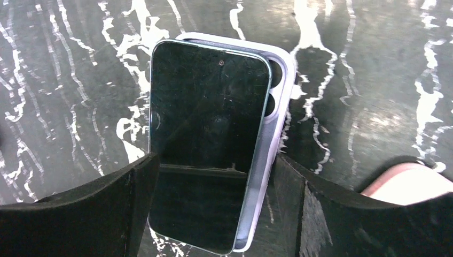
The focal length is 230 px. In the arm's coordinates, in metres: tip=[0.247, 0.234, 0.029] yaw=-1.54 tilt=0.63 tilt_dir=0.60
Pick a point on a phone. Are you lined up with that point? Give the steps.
Phone: at (211, 80)
Going straight down, the gripper lands at: (214, 158)
Offset right in the picture: about 0.004 m
Offset up in the picture: about 0.051 m
Picture right, in the arm's axes = (cos(yaw), sin(yaw)) = (cos(-1.54), sin(-1.54)) = (0.031, -1.000)
Picture up, in the arm's axes = (-sin(yaw), cos(yaw)) = (1.000, 0.031)
Move = offset right * picture right + offset up * picture up = 0.004 * (0.031, -1.000) + 0.051 * (1.000, 0.031) = (0.051, -0.002) m
Target = tip + move = (0.247, 0.234) + (0.051, -0.002) = (0.298, 0.232) m
Distance to move = sqrt(0.051^2 + (-0.002)^2) = 0.051 m
Lined up (within 0.02 m)? 0.051 >= 0.02, so no
